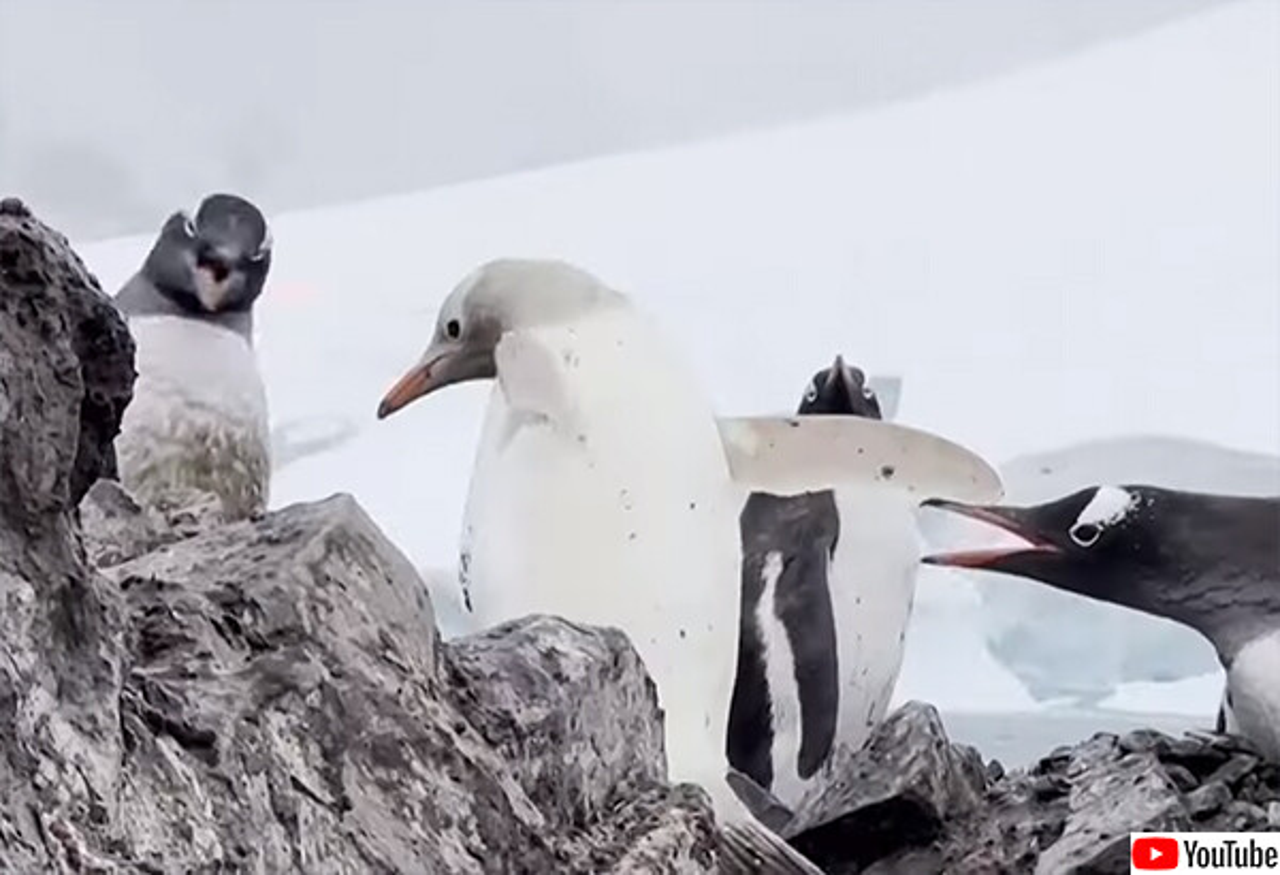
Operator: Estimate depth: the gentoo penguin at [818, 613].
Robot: Depth: 10.5 feet.
